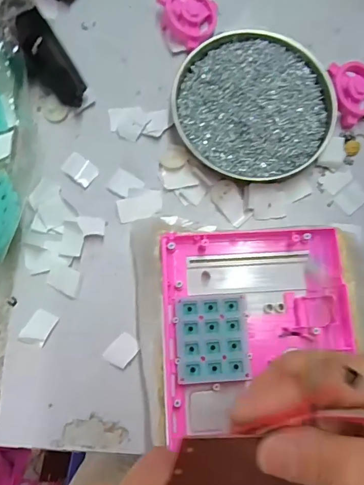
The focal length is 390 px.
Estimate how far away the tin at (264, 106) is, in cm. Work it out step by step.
Opposite edges: (170, 105), (337, 105)
Real size: about 14.6 cm
Apparent size = 337 - 170 = 167 px
Depth = focal length * real size / apparent size = 390 * 14.6 / 167 = 34.1 cm
